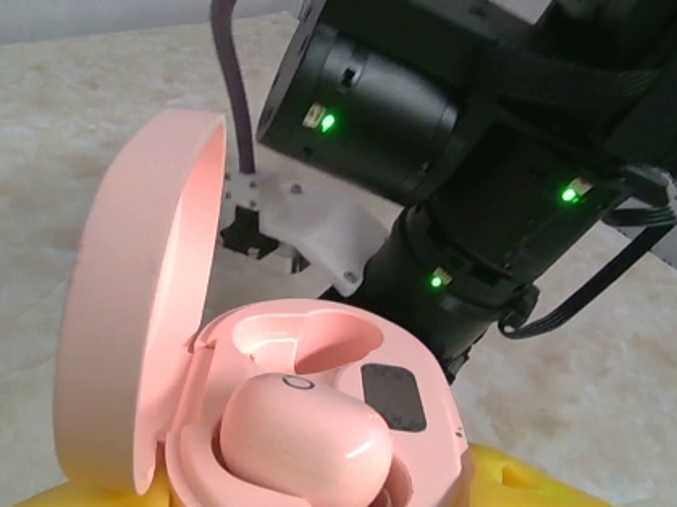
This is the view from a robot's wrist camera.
Operator: Give me the range from the camera to the spot at pixel x=517, y=296. Tell me briefly.
Robot: Looks like 249 millimetres.
Operator: Can you tell how far the spot at pixel x=275, y=50 is from the camera? Tell me briefly.
Robot: About 750 millimetres from the camera.
Operator: Find the real distance, not the image one, between the spot at pixel x=275, y=50 and the spot at pixel x=524, y=419. Tell me briefly.
Robot: Around 514 millimetres.
Operator: Is the separation between the spot at pixel x=217, y=478 and the camera under 100 millimetres?
Robot: yes
